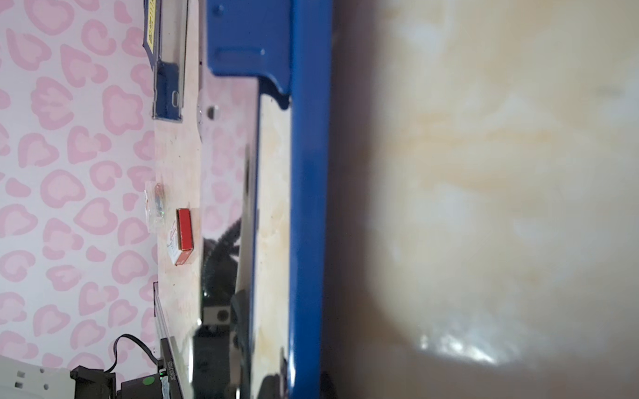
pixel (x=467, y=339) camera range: 6.2 cm.
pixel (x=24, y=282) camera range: 56.3 cm.
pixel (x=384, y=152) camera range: 7.7 cm.
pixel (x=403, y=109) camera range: 7.2 cm.
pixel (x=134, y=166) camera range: 64.6 cm.
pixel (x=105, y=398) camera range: 36.2 cm.
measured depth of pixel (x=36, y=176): 55.8 cm.
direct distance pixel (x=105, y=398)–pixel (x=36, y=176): 43.5 cm.
